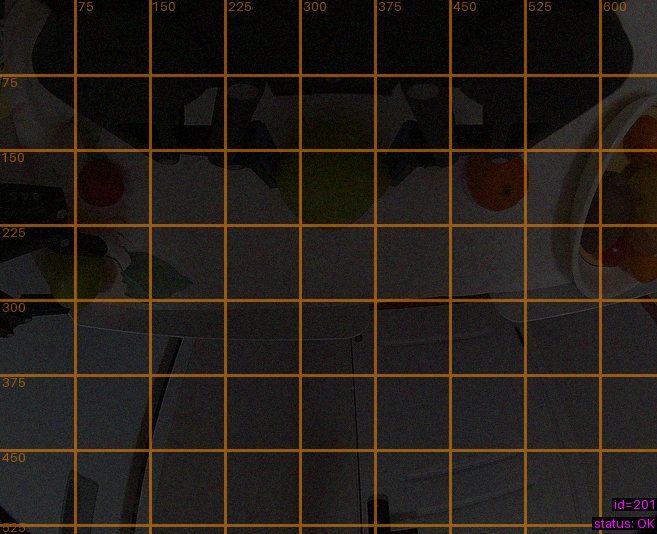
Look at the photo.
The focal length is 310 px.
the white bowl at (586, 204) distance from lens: 145 mm
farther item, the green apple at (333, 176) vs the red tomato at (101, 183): the red tomato
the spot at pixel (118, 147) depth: 155 mm
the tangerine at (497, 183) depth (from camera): 147 mm
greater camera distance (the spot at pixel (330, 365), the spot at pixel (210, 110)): the spot at pixel (330, 365)
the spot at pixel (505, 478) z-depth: 687 mm
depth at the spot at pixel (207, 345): 331 mm
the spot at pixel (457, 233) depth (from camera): 199 mm
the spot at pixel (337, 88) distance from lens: 60 mm
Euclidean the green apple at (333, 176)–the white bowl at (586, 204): 165 mm
